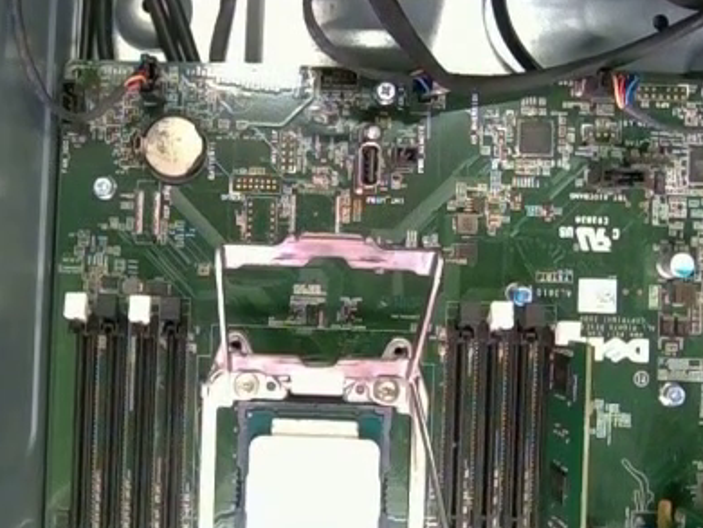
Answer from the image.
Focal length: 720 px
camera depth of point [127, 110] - 23.8 cm.
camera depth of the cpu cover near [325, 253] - 24.0 cm.
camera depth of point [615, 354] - 25.1 cm.
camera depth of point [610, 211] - 25.1 cm.
